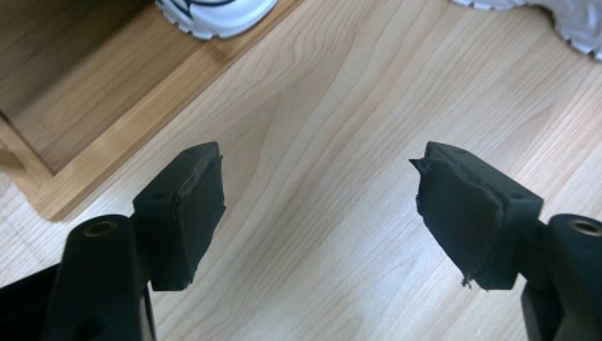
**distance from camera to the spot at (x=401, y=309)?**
Approximately 19 centimeters.

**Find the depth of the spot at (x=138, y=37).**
Approximately 22 centimeters.

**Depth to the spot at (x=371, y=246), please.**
Approximately 20 centimeters.

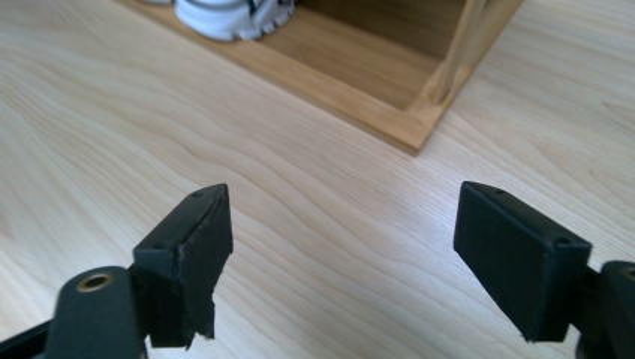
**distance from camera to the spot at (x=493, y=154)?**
Approximately 20 centimeters.

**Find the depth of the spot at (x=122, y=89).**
Approximately 25 centimeters.

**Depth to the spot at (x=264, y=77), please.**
Approximately 24 centimeters.

